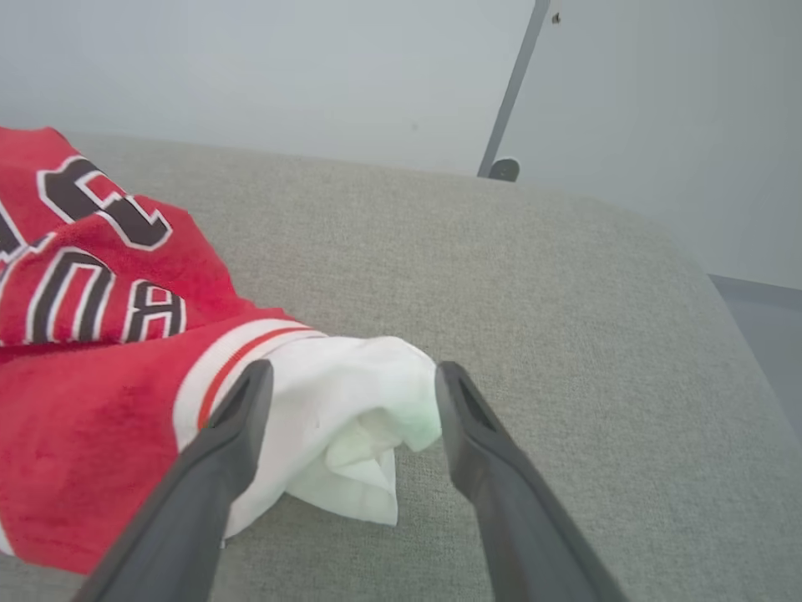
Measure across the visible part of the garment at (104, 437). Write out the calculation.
True size ≈ 15.6 cm
Edges: (80, 571), (147, 198)
Size in pixels = √((147 - 80)² + (571 - 198)²) = 379 px
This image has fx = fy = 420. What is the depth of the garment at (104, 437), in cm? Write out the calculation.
Distance from the camera = focal length · true size / size in pixels = 420 · 15.6 / 379 = 17.3 cm
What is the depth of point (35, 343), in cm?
16.6
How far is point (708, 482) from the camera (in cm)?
22.0
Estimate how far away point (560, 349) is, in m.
0.264
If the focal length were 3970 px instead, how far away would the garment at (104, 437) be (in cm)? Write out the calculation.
Distance from the camera = focal length · true size / size in pixels = 3970 · 15.6 / 379 = 163.4 cm
